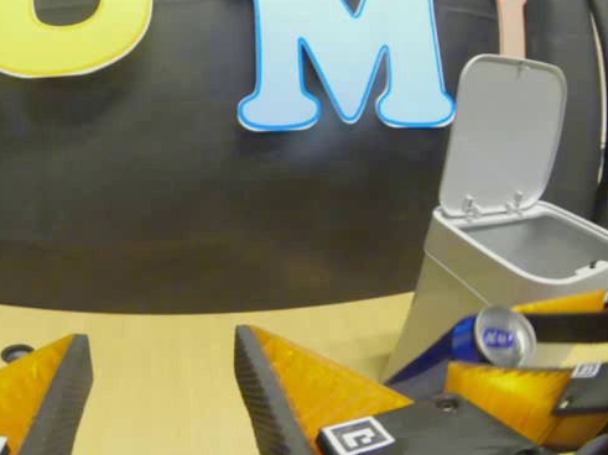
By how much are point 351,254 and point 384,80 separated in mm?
298

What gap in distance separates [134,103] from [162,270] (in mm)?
278

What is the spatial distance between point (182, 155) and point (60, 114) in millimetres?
178

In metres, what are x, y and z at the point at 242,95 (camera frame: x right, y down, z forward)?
(-0.075, -0.193, 0.484)

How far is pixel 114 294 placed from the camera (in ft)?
1.813

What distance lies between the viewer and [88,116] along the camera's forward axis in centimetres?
43.1

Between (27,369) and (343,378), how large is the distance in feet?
0.312

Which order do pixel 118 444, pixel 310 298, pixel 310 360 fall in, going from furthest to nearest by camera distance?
1. pixel 310 298
2. pixel 118 444
3. pixel 310 360

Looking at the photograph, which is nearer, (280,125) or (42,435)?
(42,435)

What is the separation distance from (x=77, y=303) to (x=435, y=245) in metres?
0.519

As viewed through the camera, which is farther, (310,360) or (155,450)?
(155,450)

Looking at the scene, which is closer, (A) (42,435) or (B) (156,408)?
(A) (42,435)

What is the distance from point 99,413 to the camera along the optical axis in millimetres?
399

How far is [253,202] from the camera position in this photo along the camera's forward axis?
0.550 m

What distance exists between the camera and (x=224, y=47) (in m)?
0.450

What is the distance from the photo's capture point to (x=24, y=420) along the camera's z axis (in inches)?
2.81

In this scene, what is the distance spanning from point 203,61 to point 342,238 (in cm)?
35.7

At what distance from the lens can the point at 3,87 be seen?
1.225 feet

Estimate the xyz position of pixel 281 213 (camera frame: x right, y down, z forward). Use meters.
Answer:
(-0.032, -0.023, 0.570)

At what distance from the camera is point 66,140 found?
434mm

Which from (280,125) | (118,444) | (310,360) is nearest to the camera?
(310,360)

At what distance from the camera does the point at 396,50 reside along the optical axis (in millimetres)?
514

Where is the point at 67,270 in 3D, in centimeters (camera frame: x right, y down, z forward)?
(-34.3, 8.6, 51.3)
